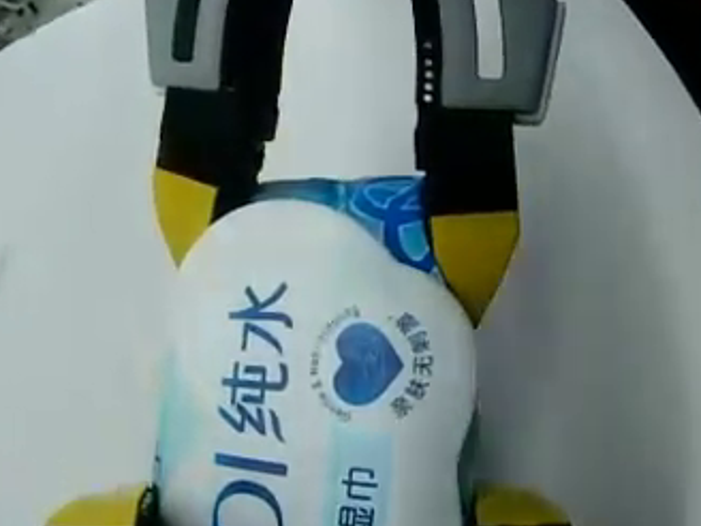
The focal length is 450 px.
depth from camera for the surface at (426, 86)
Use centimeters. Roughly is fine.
about 9 cm

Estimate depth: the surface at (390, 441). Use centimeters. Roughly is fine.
about 9 cm

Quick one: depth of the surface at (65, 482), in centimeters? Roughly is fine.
about 21 cm

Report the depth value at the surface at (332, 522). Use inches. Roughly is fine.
about 3 in

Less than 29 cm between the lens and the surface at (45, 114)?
no

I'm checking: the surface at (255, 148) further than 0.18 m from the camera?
no

